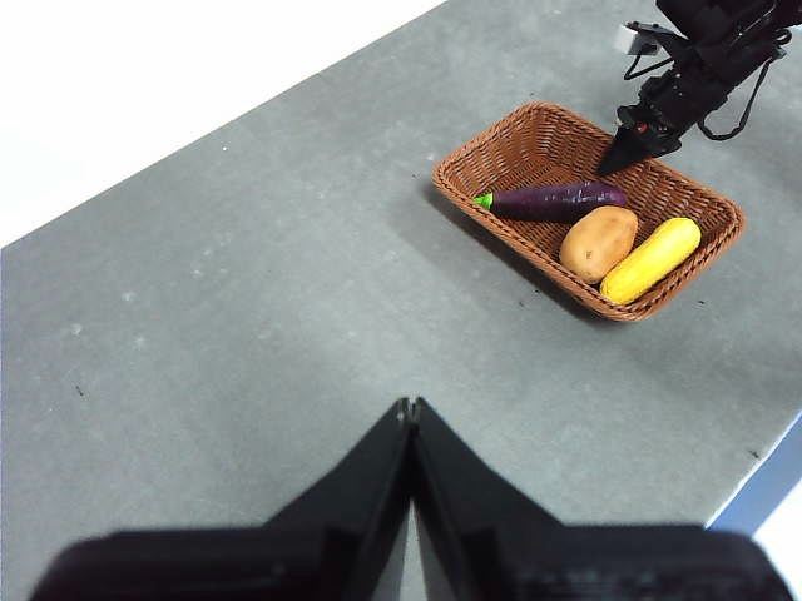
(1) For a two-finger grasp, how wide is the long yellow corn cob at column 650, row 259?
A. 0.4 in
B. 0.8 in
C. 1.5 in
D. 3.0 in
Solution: C
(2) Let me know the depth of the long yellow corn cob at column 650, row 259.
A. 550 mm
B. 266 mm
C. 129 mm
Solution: A
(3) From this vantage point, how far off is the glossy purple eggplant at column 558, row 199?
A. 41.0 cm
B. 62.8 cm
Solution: B
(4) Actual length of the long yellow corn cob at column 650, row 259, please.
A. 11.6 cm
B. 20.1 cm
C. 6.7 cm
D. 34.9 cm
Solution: A
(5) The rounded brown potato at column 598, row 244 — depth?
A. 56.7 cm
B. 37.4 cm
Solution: A
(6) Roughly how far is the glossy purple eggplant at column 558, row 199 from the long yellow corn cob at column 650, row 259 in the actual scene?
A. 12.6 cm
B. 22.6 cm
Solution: A
